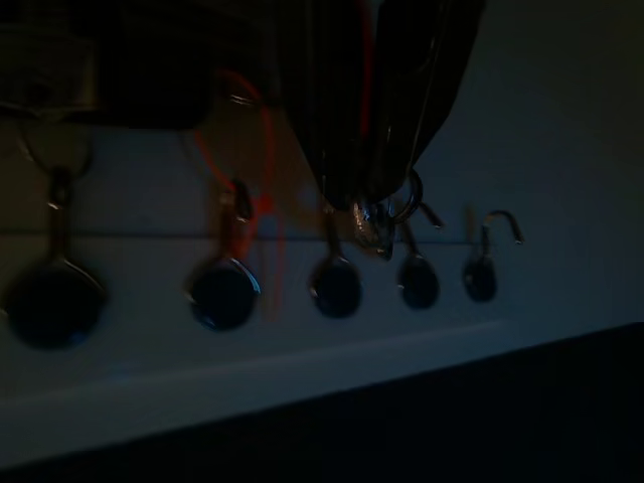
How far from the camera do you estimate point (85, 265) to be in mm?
113

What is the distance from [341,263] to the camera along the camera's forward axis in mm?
157

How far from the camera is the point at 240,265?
0.136 meters

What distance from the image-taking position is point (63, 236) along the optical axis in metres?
0.111

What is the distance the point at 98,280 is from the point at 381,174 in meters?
0.086

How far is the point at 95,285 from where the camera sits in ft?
0.375

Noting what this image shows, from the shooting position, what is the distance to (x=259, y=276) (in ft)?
0.458

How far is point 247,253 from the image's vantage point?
13.7 cm

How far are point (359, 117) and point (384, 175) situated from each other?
0.047 ft

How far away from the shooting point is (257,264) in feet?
0.456

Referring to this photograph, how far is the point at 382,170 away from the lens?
8.6cm

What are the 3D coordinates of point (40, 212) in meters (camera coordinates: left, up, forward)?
(0.077, 0.009, 0.108)

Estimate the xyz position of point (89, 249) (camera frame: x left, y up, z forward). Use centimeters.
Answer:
(6.7, -0.1, 11.4)

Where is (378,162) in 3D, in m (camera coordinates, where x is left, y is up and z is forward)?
(-0.012, 0.017, 0.083)
